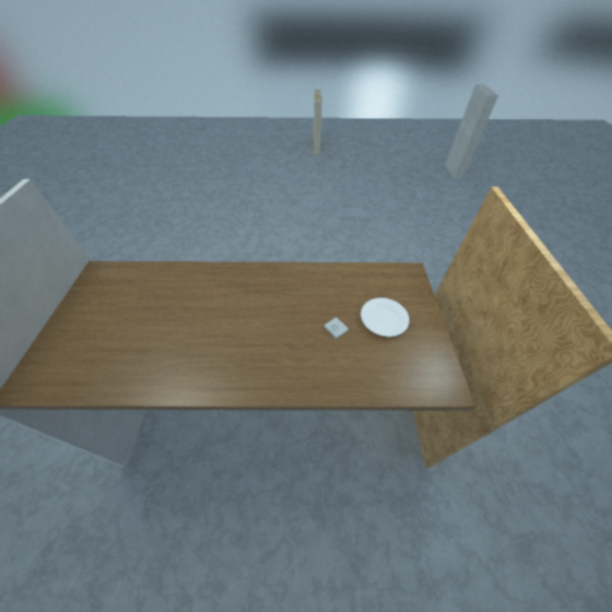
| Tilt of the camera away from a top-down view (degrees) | 39 |
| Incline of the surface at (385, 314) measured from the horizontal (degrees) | 2 |
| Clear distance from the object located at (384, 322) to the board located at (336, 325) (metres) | 0.058 |
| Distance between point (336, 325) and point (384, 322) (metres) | 0.170 |
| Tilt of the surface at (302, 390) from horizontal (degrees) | 0 |
